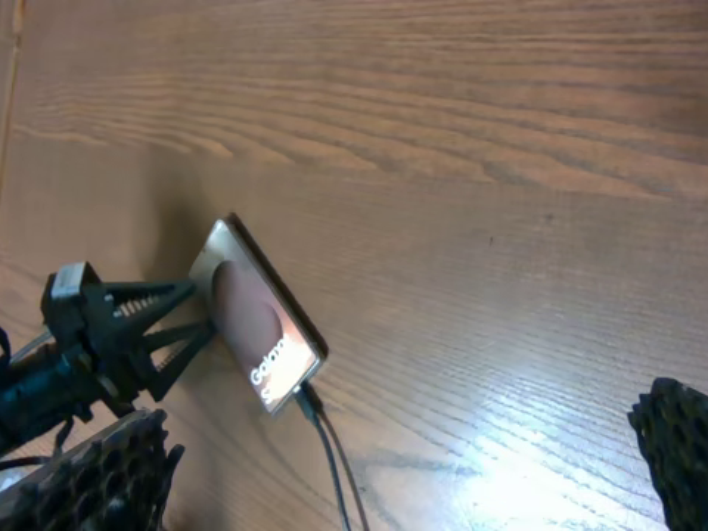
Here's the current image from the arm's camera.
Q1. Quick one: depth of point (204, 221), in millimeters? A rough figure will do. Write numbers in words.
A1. four hundred sixty-three millimetres

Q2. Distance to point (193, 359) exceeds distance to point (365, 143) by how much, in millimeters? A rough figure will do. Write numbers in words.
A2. one hundred nine millimetres

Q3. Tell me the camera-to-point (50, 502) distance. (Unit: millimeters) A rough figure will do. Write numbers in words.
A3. sixty-nine millimetres

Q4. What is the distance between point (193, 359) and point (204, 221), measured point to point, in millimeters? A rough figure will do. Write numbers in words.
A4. one hundred thirty-one millimetres

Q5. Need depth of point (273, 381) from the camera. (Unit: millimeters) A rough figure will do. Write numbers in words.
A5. three hundred ninety-three millimetres

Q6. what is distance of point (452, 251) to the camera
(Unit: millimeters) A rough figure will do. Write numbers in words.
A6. three hundred fourteen millimetres

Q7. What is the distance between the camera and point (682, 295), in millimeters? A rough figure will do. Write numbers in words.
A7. two hundred thirty-seven millimetres

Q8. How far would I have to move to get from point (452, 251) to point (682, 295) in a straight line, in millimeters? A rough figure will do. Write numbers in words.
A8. one hundred thirty-three millimetres

